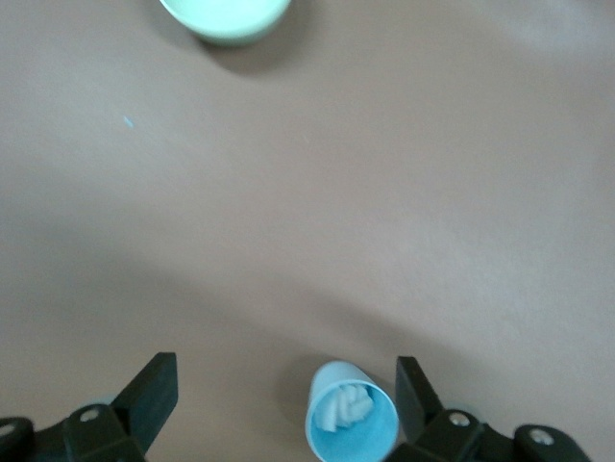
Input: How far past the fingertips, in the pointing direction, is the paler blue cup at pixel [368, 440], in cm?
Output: 15.2 cm
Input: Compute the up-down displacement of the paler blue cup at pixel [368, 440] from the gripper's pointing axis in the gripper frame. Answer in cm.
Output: down 13.3 cm
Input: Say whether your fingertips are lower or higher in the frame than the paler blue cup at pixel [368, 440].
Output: higher
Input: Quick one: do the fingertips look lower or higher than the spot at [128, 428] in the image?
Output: higher
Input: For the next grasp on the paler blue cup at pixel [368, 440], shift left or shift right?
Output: right
